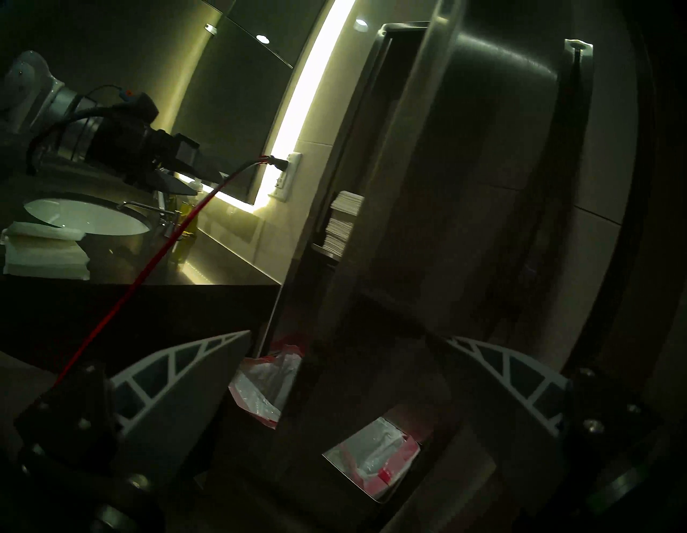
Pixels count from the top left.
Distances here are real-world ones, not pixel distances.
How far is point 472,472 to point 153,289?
22.8 inches.
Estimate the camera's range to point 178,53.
36.2 inches.
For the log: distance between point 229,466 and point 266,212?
23.8 inches.
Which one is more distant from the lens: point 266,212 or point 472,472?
Point 266,212.
